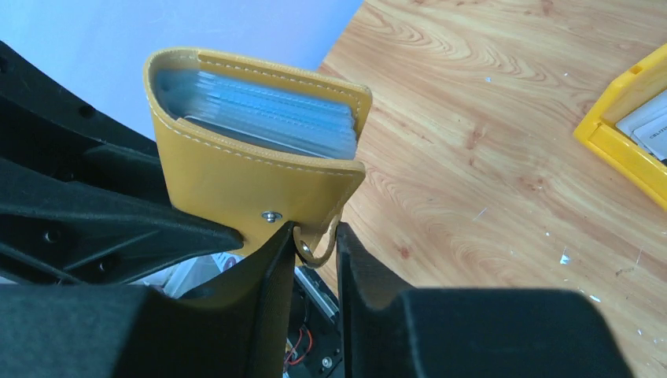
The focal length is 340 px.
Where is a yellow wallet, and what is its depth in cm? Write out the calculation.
Pixel: (248, 185)
Endpoints: (156, 139), (364, 177)
Size in the image = √((364 − 156)² + (177 − 139)²) = 211 px
Physical size ≈ 6.5 cm
Distance = focal length × physical size ÷ size in the image = 340 × 6.5 ÷ 211 = 10.5 cm
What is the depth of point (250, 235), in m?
0.155
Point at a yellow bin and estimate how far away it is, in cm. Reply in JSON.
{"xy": [640, 84], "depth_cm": 29.3}
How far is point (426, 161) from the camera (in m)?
0.452
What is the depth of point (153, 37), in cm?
47.2
